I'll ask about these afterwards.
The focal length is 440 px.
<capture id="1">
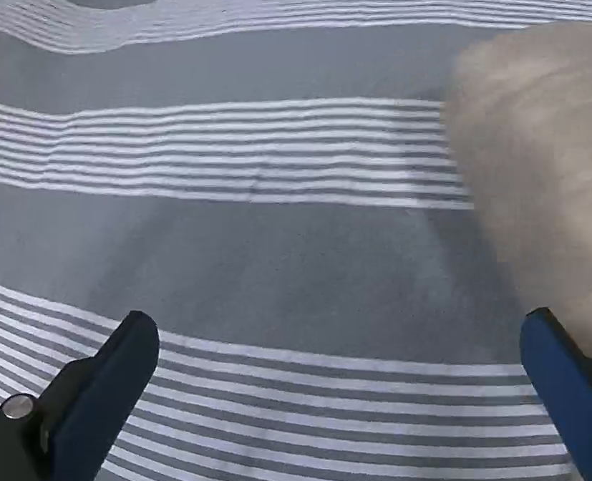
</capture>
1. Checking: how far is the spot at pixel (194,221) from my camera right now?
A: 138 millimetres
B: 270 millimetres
B
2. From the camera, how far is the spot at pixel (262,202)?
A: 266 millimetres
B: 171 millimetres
A
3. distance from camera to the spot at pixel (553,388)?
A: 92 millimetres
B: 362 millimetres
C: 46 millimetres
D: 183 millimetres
A
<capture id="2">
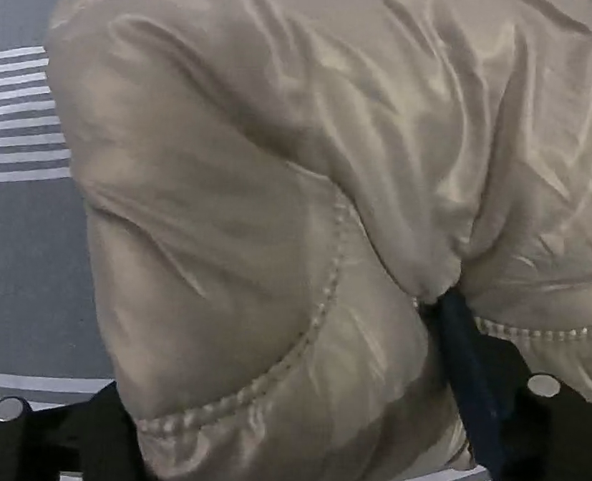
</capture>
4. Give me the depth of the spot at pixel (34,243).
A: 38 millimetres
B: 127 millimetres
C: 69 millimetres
B
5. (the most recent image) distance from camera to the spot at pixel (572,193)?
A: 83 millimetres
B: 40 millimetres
A
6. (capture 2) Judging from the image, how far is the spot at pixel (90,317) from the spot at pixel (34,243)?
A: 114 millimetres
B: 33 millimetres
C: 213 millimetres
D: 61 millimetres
B
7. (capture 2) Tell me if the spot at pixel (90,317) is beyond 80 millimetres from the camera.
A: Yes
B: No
A
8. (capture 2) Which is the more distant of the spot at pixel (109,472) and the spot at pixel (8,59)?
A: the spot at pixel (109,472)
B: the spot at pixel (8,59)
B
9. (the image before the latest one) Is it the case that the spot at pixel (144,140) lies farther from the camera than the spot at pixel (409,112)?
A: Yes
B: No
A
